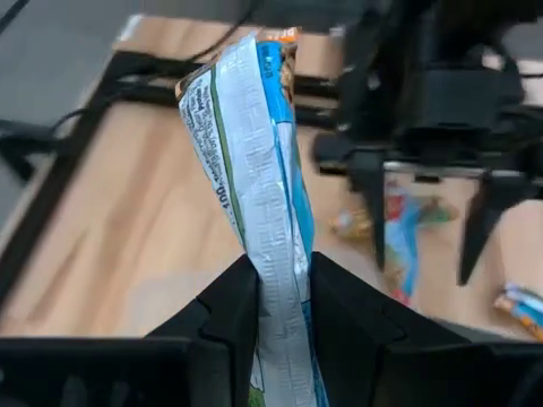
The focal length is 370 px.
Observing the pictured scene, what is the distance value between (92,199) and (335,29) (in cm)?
43.3

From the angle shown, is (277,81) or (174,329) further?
(277,81)

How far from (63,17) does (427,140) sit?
1.920 metres

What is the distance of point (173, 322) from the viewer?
2.50 inches

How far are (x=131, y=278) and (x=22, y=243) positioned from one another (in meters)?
0.124

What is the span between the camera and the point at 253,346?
3.59 inches

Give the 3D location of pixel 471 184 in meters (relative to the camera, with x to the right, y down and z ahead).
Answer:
(0.228, -0.021, 0.432)

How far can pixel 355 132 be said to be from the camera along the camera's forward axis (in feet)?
0.929

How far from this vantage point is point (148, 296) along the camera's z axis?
35.4 cm

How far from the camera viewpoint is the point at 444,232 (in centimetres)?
40.1

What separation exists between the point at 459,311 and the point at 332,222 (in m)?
0.148

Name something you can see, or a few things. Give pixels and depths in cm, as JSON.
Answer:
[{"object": "silver-blue granola bar", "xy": [253, 158], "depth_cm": 9.4}]

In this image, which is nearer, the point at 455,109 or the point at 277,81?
the point at 277,81

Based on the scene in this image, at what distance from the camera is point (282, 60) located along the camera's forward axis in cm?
9.5

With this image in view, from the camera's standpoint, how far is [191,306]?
0.071 m

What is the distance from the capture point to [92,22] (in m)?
1.615

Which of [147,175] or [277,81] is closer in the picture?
[277,81]

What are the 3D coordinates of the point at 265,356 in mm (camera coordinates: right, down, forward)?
(-2, 41, 97)
